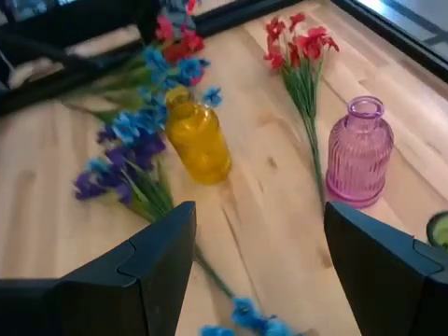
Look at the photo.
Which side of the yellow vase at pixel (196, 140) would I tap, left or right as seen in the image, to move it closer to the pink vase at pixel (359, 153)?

left

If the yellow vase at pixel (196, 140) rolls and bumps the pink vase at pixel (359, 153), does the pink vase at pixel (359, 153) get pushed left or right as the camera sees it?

right

